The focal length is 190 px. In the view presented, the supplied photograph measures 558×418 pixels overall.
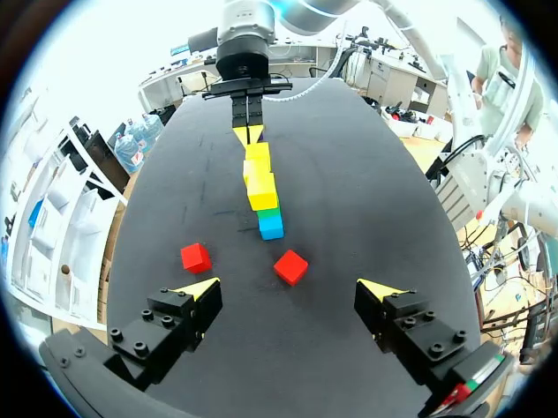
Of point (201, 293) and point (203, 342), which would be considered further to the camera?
point (203, 342)

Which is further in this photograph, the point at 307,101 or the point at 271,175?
the point at 307,101

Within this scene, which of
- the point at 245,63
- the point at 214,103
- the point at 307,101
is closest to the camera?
the point at 245,63

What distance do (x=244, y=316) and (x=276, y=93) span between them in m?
0.315

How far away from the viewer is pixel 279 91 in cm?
23.7

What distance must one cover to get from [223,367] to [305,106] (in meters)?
0.614

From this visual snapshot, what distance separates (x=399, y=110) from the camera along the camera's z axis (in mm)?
1498

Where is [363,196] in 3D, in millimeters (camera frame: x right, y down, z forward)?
(144, -23, 296)

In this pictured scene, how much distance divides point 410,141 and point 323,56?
5.586 feet

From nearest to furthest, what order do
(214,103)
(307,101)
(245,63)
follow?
(245,63)
(307,101)
(214,103)

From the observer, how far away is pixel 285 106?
1.598 feet

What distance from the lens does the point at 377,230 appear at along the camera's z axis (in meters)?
0.258

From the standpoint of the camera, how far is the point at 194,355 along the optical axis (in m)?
0.173

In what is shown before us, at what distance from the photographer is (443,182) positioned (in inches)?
18.59

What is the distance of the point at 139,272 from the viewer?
24.1 cm

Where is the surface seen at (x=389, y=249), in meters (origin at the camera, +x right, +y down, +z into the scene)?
(0.166, 0.060, 0.240)

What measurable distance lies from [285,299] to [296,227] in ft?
0.344

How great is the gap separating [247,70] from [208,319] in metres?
0.274

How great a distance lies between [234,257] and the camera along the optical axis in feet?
0.830

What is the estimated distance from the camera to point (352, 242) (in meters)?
0.252

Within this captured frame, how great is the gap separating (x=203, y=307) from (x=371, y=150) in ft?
1.359

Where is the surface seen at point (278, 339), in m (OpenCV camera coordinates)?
(-0.002, 0.161, 0.187)

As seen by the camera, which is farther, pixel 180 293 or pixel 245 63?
pixel 245 63
